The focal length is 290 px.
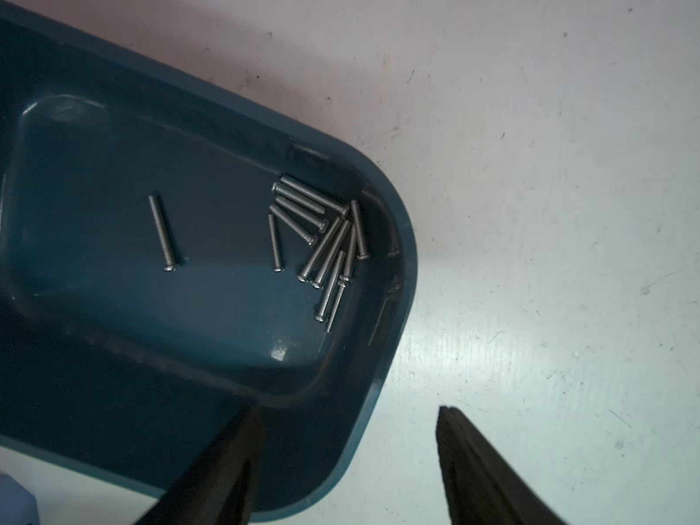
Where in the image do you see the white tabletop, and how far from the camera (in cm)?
[562, 227], 17.9 cm

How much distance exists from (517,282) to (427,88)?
0.398ft

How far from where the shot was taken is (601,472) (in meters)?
0.207

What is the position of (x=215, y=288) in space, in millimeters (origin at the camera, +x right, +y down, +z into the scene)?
(-85, 15, 184)

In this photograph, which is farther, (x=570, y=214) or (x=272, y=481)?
(x=570, y=214)

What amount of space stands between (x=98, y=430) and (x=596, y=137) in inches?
12.13

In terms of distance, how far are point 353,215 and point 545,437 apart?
192 millimetres

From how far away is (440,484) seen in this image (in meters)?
0.208

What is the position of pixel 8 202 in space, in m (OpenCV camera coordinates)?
(-0.206, -0.034, 0.173)

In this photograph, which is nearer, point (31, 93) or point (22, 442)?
point (22, 442)

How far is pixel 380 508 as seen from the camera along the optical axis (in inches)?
8.29

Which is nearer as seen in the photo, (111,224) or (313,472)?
(313,472)

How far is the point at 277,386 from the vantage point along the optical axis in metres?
0.195

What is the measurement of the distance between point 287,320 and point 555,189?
0.586 feet

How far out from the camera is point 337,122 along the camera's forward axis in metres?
0.168

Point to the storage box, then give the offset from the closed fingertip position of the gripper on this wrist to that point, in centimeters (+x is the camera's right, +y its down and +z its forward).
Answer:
(84, 227), offset (-16.1, -6.9, 8.1)

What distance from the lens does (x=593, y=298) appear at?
0.612 feet

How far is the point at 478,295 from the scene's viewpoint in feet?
0.610

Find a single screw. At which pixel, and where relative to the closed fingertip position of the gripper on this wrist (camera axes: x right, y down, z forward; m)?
(163,233), offset (-0.112, -0.066, 0.080)

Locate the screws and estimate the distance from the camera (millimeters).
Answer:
(330, 235), 176 millimeters

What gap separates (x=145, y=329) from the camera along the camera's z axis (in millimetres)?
188
